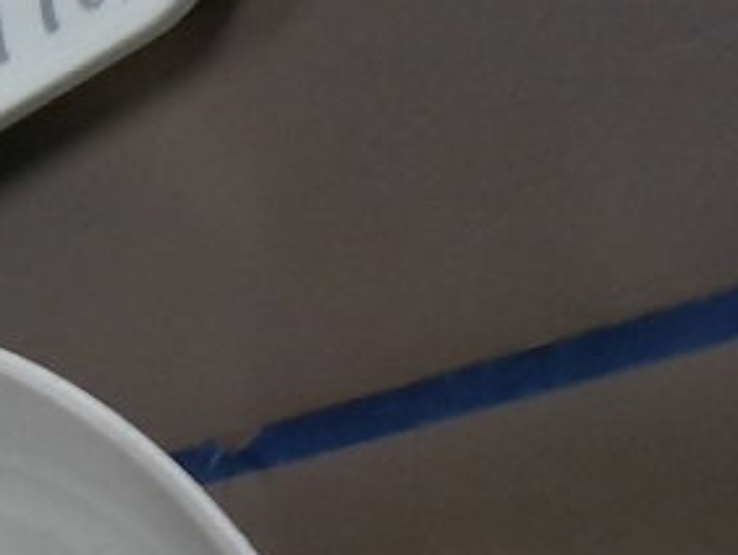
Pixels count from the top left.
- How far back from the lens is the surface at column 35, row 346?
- Approximately 27.3 centimetres.
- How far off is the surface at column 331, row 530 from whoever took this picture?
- The depth is 24.2 centimetres.
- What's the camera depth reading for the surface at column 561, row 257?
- It's about 23.1 centimetres away.
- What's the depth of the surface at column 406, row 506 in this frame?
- 23.7 centimetres.
